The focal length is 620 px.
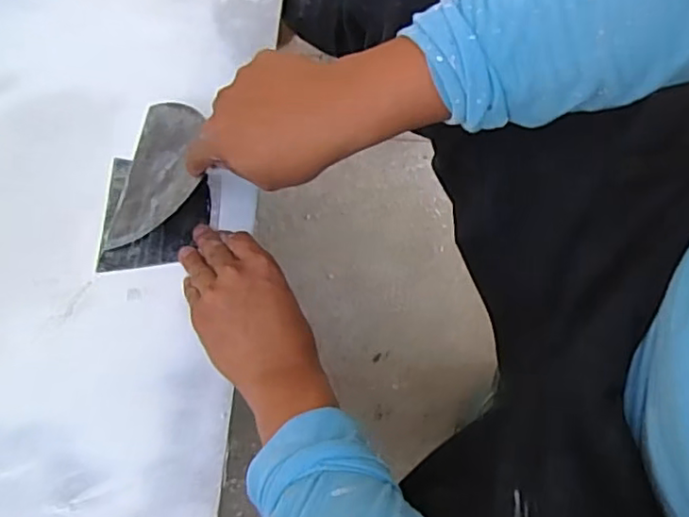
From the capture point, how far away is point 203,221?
544mm

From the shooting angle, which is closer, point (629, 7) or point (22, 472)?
point (629, 7)

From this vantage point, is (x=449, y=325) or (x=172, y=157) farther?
(x=449, y=325)

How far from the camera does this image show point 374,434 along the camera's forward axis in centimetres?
80.9

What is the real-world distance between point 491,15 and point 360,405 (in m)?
0.59

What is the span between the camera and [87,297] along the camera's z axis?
1.697 ft

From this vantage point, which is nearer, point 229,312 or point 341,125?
point 341,125

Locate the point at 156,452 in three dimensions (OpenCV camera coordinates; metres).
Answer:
(-0.144, 0.149, 0.474)

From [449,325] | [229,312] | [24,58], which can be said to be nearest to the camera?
[229,312]

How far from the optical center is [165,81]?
60.1cm

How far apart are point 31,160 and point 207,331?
0.26 meters

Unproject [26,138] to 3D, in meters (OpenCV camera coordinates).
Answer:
(-0.294, -0.111, 0.572)

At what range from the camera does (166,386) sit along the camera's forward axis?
493mm

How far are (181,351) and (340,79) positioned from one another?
262 millimetres

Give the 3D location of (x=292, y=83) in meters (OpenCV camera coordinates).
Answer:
(-0.032, -0.108, 0.382)

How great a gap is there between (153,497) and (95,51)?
1.384 feet

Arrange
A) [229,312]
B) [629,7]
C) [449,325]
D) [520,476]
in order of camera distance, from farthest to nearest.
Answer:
[449,325], [229,312], [520,476], [629,7]

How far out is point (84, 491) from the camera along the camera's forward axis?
463 millimetres

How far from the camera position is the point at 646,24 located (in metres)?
0.31

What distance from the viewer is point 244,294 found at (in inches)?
17.69

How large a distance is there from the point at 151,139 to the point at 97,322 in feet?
0.56

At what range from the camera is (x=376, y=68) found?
357mm

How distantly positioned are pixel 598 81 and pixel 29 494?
480mm
